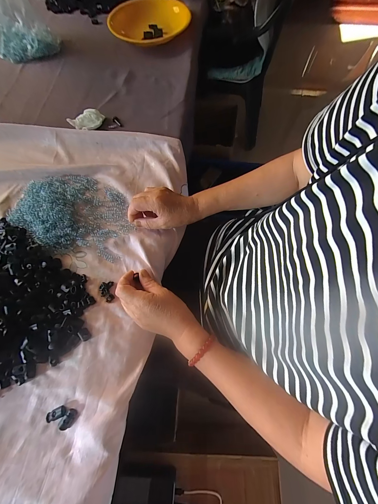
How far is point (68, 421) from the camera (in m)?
0.32
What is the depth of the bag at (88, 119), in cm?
52.4
